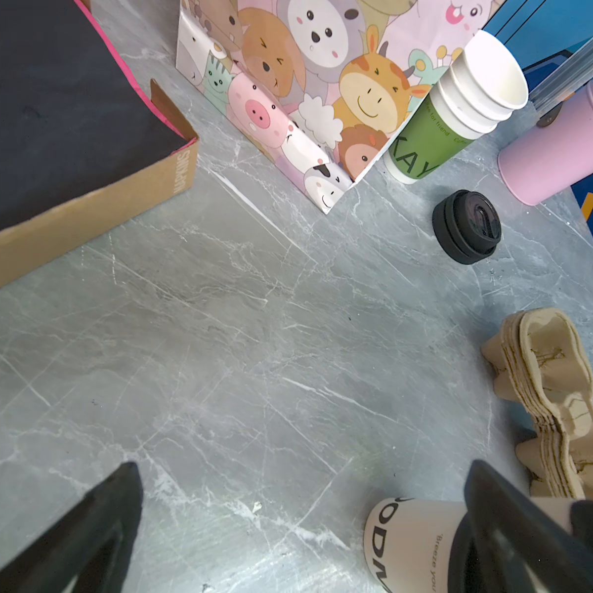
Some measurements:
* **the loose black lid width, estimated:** 3.5 inches.
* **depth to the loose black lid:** 15.9 inches.
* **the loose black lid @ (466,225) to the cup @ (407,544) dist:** 12.7 inches.
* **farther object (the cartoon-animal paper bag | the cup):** The cartoon-animal paper bag.
